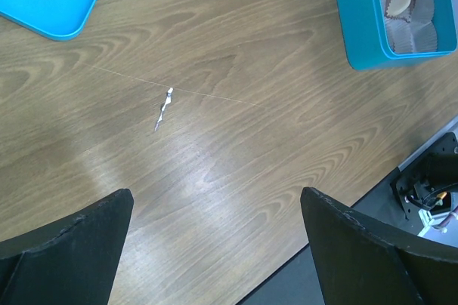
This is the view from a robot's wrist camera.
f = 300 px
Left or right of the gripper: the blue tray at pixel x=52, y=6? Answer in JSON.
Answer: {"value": "left"}
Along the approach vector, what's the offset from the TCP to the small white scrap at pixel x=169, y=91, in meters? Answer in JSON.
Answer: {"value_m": 0.163}
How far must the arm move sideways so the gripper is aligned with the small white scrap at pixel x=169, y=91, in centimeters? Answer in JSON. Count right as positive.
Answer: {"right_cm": -4.7}
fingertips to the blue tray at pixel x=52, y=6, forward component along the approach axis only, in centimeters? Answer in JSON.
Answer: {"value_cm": 18.4}
